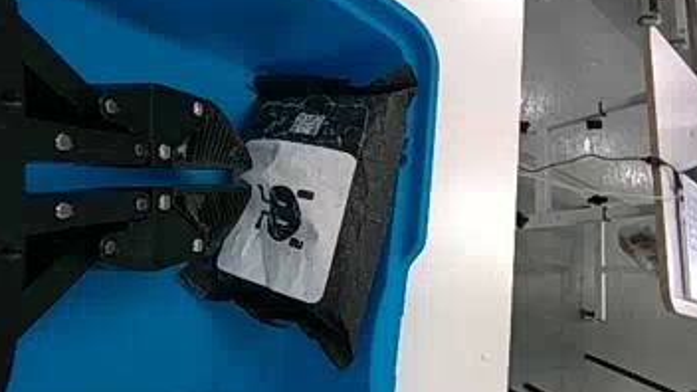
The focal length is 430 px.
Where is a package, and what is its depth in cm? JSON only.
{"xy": [299, 254], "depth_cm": 17.7}
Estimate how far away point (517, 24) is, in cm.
43.4
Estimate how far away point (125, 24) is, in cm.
20.0
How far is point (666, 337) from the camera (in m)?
2.425
